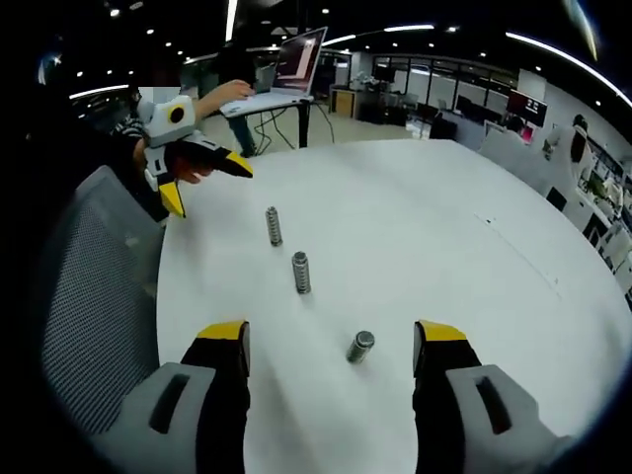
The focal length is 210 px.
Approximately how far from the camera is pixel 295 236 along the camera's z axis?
0.985ft

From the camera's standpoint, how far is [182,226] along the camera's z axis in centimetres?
31.6

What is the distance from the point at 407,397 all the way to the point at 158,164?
1.216ft

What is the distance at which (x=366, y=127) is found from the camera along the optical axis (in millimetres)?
3585

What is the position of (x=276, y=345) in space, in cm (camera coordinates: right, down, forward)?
(-4.5, 10.6, 18.0)

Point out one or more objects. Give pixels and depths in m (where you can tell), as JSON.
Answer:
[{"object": "mesh chair", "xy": [94, 287]}, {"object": "leaning spring", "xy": [361, 346], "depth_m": 0.140}]

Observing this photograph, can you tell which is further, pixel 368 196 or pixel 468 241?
pixel 368 196

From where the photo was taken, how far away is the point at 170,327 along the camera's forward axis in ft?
0.58

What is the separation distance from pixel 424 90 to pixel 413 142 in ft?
14.47

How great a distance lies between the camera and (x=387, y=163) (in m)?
0.53

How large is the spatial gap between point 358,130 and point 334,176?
340.5 cm

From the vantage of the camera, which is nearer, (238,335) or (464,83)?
(238,335)

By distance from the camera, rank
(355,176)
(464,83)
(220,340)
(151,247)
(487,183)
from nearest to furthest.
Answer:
(220,340)
(151,247)
(355,176)
(487,183)
(464,83)

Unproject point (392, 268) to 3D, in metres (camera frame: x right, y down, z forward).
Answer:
(0.089, 0.042, 0.257)

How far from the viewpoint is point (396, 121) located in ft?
13.06

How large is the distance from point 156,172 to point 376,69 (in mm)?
5116

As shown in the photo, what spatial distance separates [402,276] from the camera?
247 mm

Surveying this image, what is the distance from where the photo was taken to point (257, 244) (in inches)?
11.28
